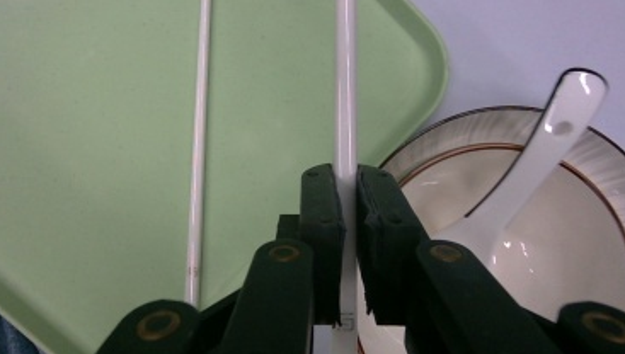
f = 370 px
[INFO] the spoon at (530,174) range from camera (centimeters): 14.1
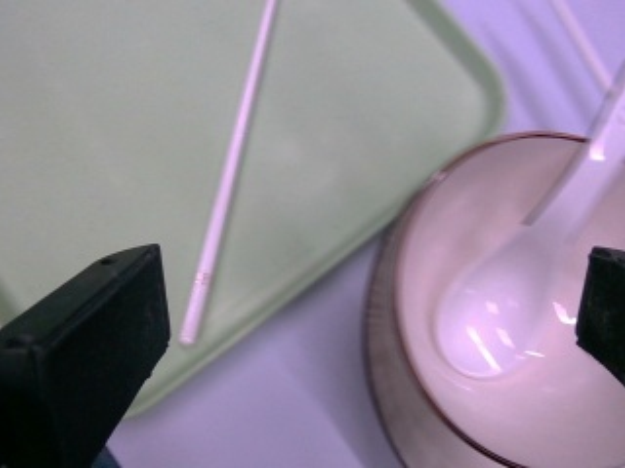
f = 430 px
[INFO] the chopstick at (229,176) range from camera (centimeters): 21.4
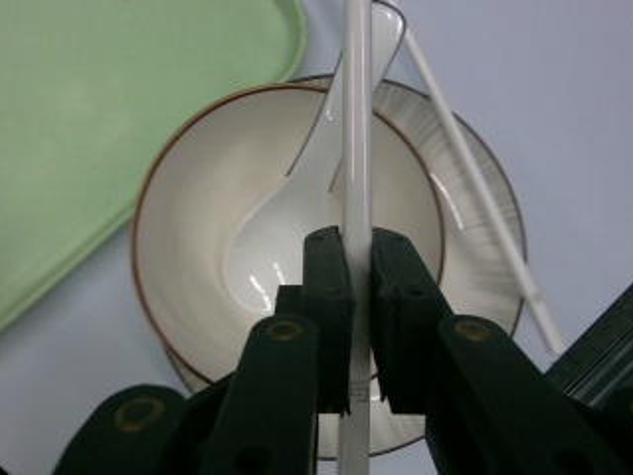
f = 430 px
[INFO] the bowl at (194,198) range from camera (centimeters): 17.8
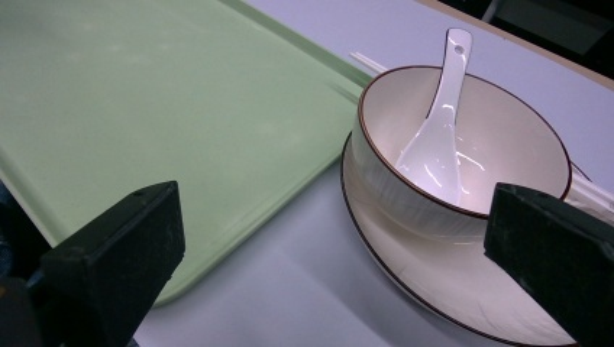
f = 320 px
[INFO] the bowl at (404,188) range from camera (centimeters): 14.3
